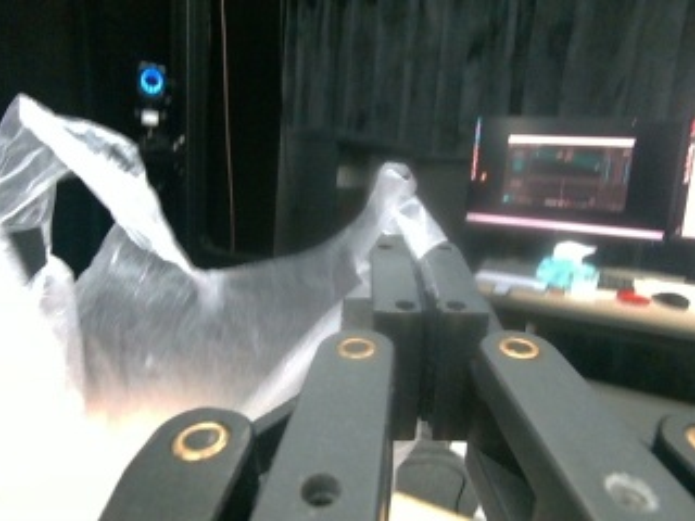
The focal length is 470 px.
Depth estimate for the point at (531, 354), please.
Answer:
About 0.07 metres
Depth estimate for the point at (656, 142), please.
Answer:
About 1.28 metres
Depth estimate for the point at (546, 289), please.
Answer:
About 1.16 metres
